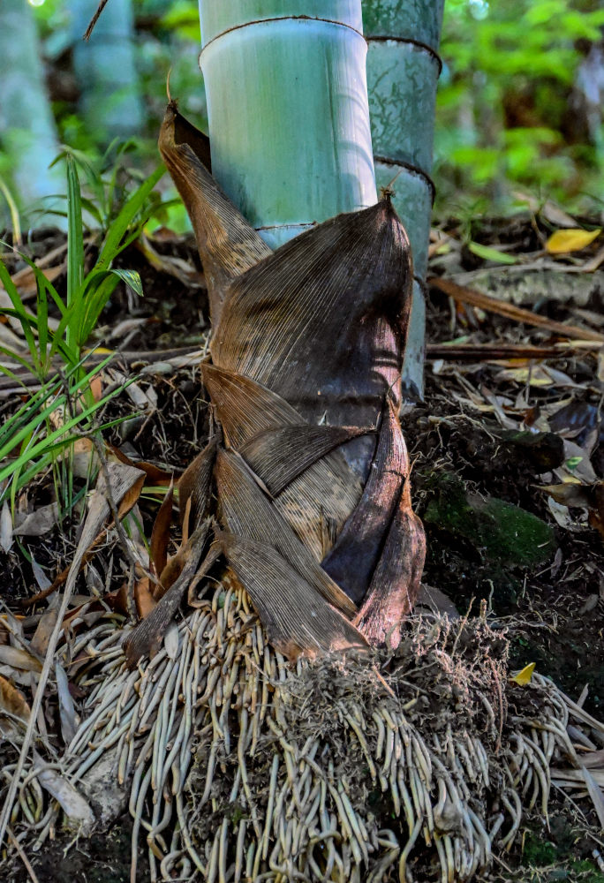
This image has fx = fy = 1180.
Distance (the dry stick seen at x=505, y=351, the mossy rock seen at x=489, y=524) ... 33.6cm.
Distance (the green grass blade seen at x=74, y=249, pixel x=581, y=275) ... 82.0cm.
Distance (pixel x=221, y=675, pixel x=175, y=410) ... 41.8cm.
